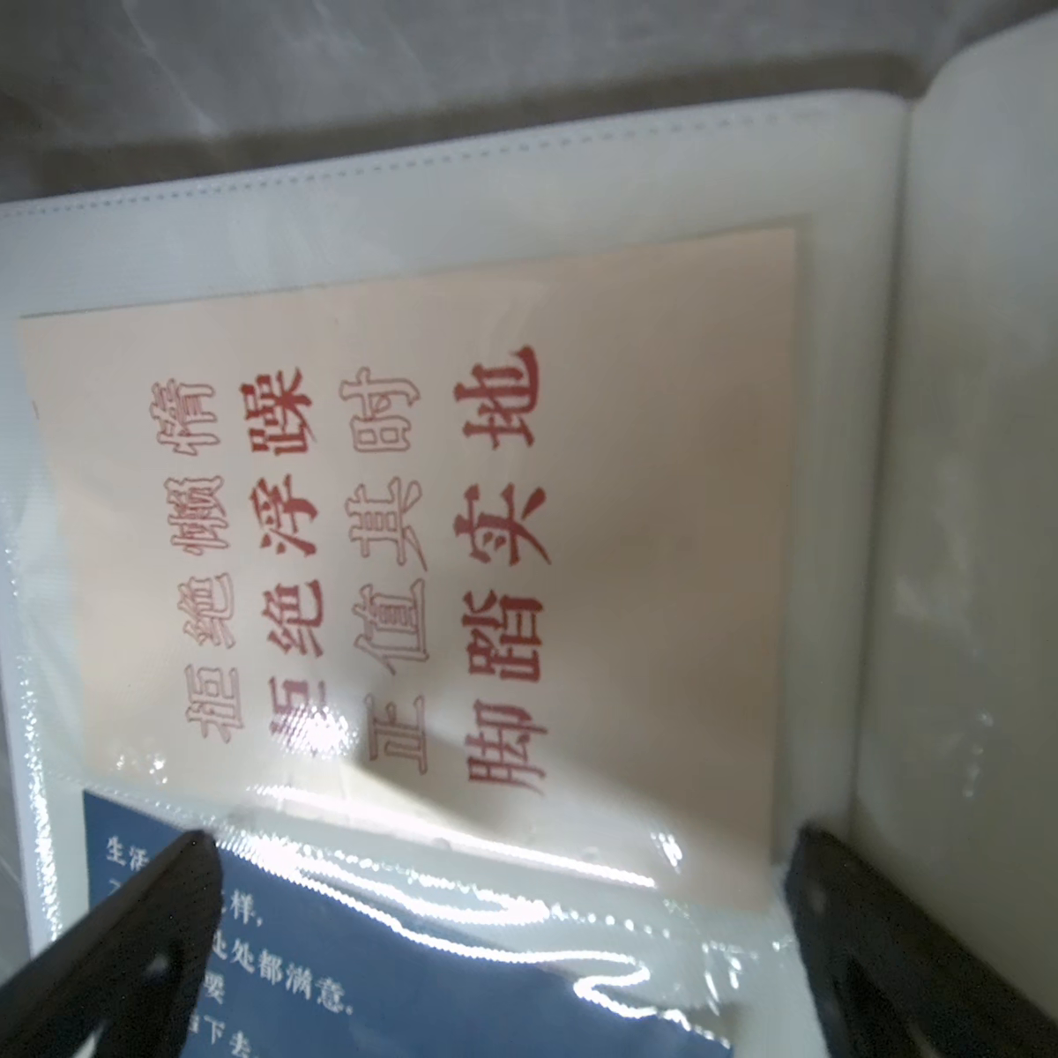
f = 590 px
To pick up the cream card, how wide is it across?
8.7 centimetres, roughly.
